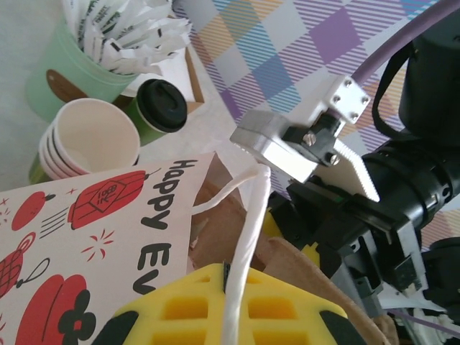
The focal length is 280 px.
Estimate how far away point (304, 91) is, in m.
0.720
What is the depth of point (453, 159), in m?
0.176
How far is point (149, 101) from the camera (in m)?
0.410
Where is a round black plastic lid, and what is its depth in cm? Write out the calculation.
Position in the image: (162, 103)
Opposite edges: (146, 81), (179, 130)
Apparent size = √((179 - 146)² + (130 - 81)²) = 59 px
Real size ≈ 8.6 cm
Depth = focal length · real size / apparent size = 280 · 8.6 / 59 = 40.8 cm
